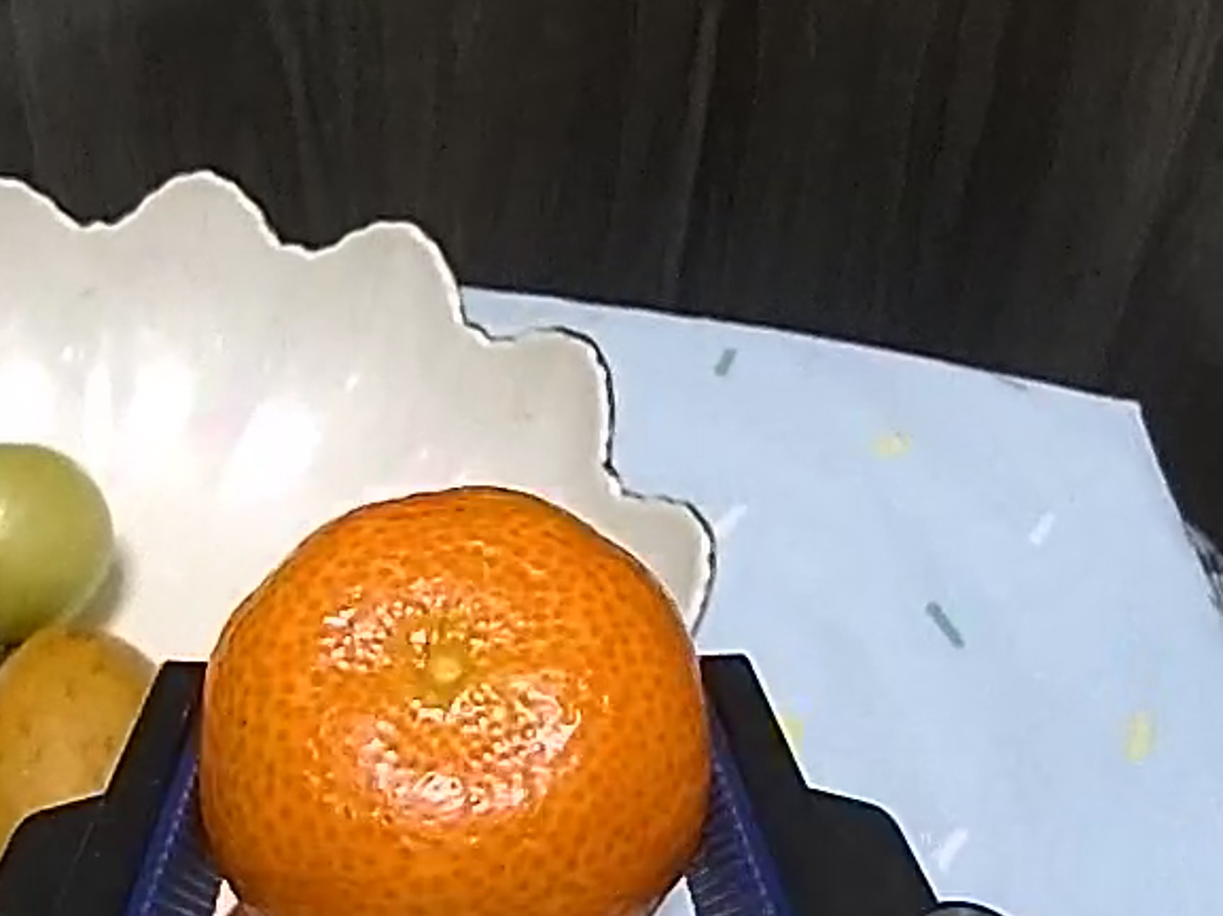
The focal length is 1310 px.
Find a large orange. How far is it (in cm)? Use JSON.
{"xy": [452, 747], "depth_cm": 9.1}
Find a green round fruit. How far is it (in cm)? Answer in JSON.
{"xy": [11, 539], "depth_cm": 28.4}
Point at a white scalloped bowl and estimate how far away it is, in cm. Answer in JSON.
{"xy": [344, 333], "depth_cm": 34.6}
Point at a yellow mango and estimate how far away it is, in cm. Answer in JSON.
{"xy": [51, 741], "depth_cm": 24.8}
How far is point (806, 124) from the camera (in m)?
0.580
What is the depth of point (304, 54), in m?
0.544
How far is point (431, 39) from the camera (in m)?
0.565
